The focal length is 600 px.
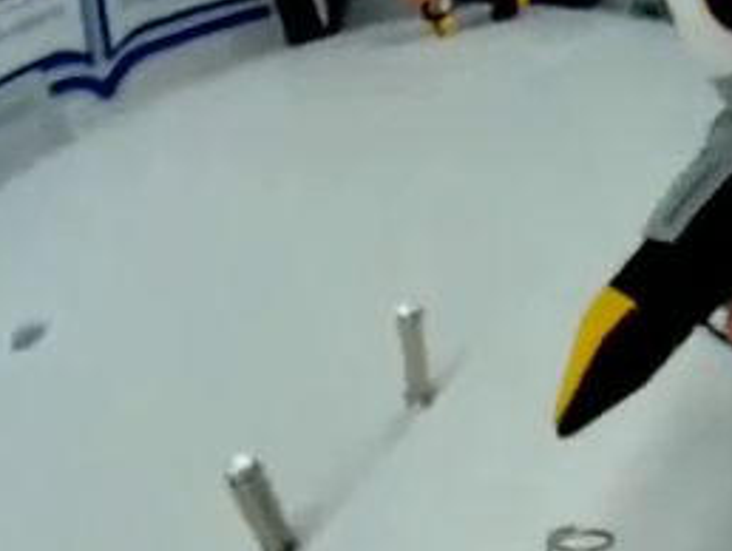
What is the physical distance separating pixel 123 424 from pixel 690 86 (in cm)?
88.5

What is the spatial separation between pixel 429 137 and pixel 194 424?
43.5 cm

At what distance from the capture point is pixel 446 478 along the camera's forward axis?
26.7cm

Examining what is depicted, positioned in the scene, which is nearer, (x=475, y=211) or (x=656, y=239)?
(x=656, y=239)

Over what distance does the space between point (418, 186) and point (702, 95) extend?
53.0 centimetres

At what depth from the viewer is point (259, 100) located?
91.8 centimetres

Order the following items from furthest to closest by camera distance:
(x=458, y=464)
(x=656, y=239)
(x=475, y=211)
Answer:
(x=475, y=211), (x=458, y=464), (x=656, y=239)

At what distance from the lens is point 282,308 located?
1.344 ft

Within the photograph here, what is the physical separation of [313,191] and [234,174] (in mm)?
130

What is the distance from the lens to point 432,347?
1.146ft

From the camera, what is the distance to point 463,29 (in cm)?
129.9

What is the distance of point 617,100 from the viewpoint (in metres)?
0.745

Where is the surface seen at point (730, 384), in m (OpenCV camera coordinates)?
(0.198, 0.056, 0.283)

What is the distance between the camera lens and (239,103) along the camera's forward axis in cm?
92.9

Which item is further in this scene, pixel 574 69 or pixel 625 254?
pixel 574 69

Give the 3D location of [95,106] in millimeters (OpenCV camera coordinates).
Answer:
(-1067, -660, 2081)

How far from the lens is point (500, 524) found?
0.786 ft

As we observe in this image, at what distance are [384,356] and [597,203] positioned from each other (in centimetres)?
25.2

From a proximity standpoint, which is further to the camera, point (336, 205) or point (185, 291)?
point (336, 205)

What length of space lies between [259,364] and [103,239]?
0.307 metres

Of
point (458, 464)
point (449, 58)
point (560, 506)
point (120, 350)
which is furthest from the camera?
point (449, 58)

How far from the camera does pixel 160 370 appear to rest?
14.84 inches

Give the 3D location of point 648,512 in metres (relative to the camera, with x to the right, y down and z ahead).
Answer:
(0.121, 0.104, 0.228)
